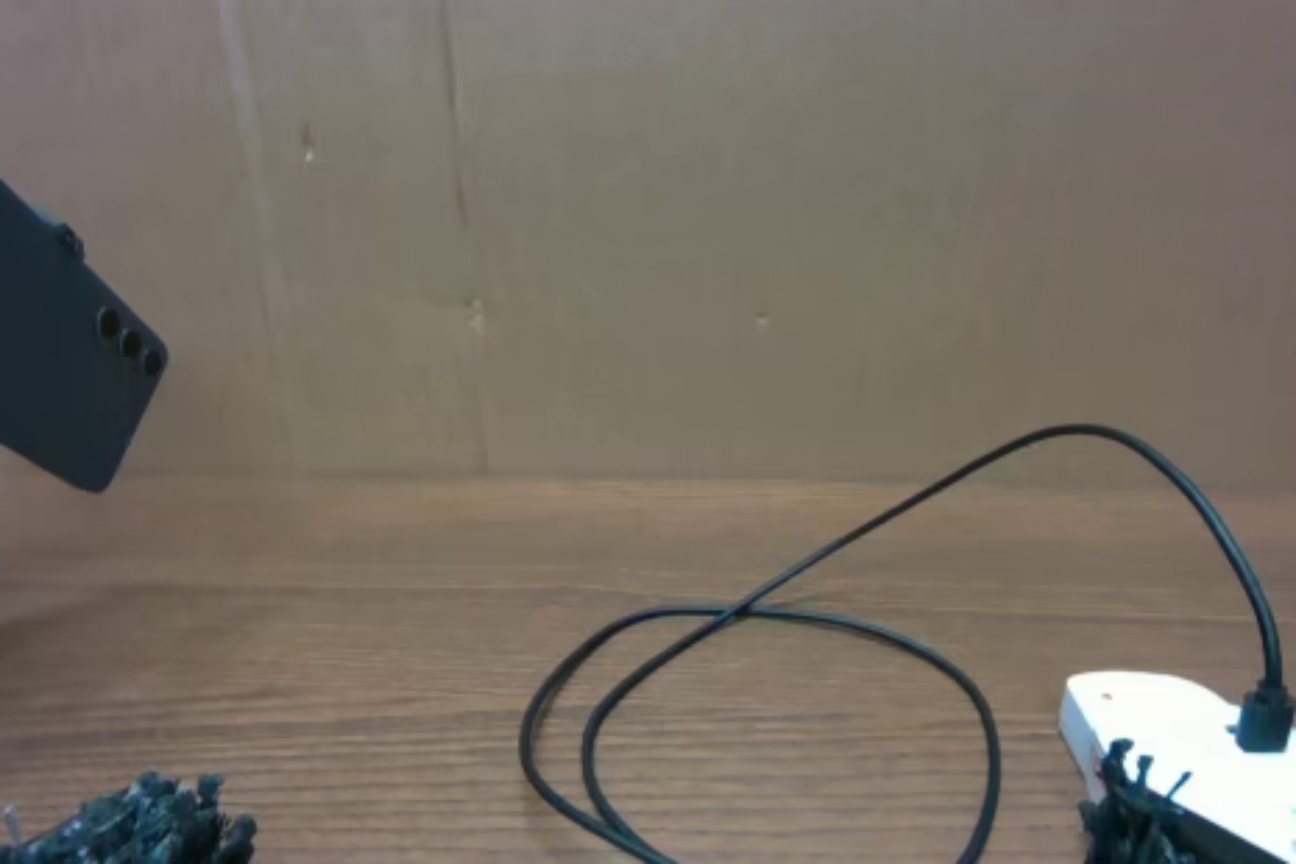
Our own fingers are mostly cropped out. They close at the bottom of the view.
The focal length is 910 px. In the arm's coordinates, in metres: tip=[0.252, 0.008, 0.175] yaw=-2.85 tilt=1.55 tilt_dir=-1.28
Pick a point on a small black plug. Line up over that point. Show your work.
Small black plug: at (1263, 726)
Spot straight below the gripper: below the image
Error right in the image ≈ 0.190 m
Error up in the image ≈ 0.157 m
Image right, in the arm's axes = (cos(yaw), sin(yaw)) = (cos(-2.85), sin(-2.85)) = (-0.958, -0.287)
Image up, in the arm's axes = (-sin(yaw), cos(yaw)) = (0.287, -0.958)
Move = error right × image right + error up × image up = 0.190 × (-0.958, -0.287) + 0.157 × (0.287, -0.958) = (-0.137, -0.205) m
Goal = tip + move = (0.252, 0.008) + (-0.137, -0.205) = (0.115, -0.197) m
Distance to move = √((-0.137)² + (-0.205)²) = 0.247 m
Lined up before the move (within 0.02 m)? 0.247 ≥ 0.02, so no
